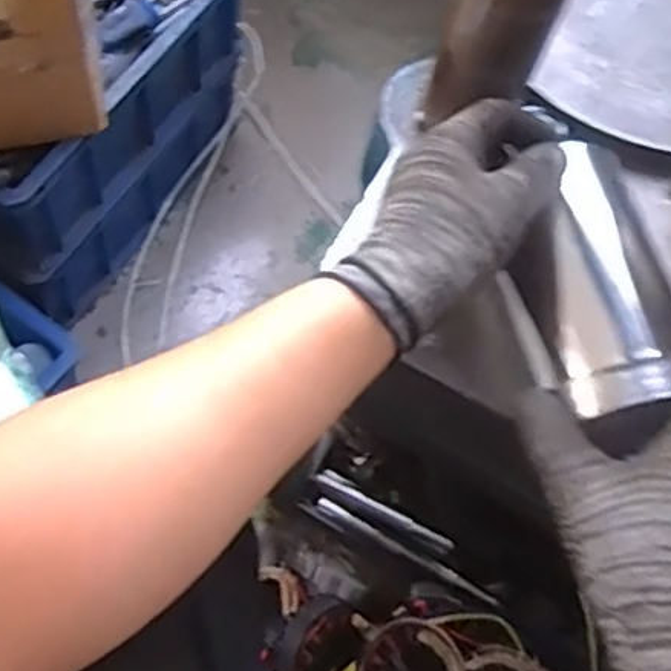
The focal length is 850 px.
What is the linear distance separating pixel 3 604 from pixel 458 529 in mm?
591

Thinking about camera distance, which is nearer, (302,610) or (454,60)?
(454,60)

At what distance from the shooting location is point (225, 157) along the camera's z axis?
1112 mm

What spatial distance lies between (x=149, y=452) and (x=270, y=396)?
62 mm

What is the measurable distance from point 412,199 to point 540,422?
12.6 cm

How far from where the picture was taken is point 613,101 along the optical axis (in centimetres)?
61.0

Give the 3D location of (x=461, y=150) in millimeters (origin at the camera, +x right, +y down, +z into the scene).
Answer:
(66, -100, 453)

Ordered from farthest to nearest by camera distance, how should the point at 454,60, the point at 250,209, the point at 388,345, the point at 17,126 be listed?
the point at 250,209 → the point at 17,126 → the point at 454,60 → the point at 388,345

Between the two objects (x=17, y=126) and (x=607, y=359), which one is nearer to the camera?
(x=607, y=359)

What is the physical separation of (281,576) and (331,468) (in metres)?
0.124

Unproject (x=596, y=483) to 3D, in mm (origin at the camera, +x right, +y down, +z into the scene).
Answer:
(117, 63, 422)

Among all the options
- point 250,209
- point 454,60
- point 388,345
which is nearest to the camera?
point 388,345

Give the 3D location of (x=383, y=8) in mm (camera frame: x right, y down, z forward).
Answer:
(75, -507, 1271)

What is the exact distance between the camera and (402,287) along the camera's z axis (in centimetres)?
42.7

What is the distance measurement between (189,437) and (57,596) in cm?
8.2

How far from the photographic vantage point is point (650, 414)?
445 mm

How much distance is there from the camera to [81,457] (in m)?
0.363

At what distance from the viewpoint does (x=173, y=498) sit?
38.3 cm

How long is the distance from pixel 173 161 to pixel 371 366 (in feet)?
2.162

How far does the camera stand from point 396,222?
1.475 ft

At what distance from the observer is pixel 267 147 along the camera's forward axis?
1.116 m

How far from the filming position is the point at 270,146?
1114 mm
